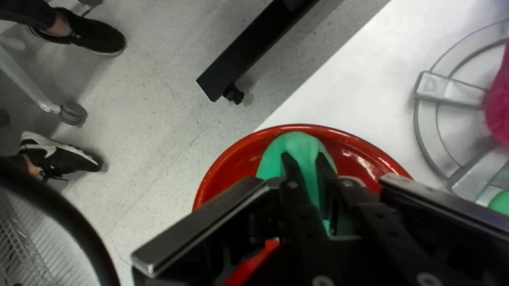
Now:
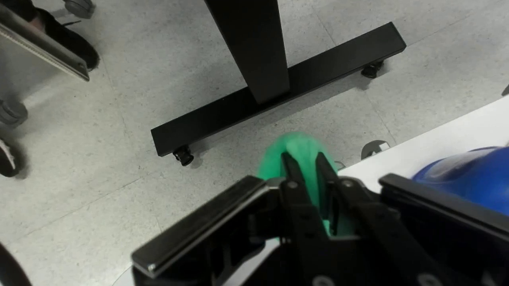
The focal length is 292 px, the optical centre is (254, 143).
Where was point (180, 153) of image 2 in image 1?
[230, 93]
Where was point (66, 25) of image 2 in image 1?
[84, 15]
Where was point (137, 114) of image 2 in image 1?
[178, 75]
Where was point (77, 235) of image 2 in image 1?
[167, 199]
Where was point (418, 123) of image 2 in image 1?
out of view
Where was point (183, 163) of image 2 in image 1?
[237, 102]
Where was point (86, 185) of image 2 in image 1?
[158, 154]
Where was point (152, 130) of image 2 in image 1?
[196, 80]
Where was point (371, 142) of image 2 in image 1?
hidden
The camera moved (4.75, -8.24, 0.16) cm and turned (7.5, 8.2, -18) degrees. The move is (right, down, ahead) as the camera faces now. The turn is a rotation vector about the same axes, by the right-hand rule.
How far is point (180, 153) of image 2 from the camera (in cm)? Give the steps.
Match in image 1: (230, 93)
Lens distortion: small
Without the rotation = (230, 93) rotated by (-7.5, -8.2, 18) degrees = (199, 119)
Disparity in y = 119 − 153 = -34 px
Pixels from centre = 119 − 143 = -24 px
Depth = (focal length × move down − pixels from centre × move ahead) ÷ disparity = (292 × (-8.24) − (-24) × 0.16) ÷ (-34) = (-2406.08 − (-3.84)) ÷ (-34) = -2402.24 ÷ (-34) = 70.7 cm
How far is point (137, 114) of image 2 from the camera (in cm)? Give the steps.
Match in image 1: (178, 75)
Lens distortion: small
Without the rotation = (178, 75) rotated by (-7.5, -8.2, 18) degrees = (154, 85)
Disparity in y = 85 − 114 = -29 px
Pixels from centre = 85 − 143 = -58 px
Depth = (focal length × move down − pixels from centre × move ahead) ÷ disparity = (292 × (-8.24) − (-58) × 0.16) ÷ (-29) = (-2406.08 − (-9.28)) ÷ (-29) = -2396.8 ÷ (-29) = 82.6 cm
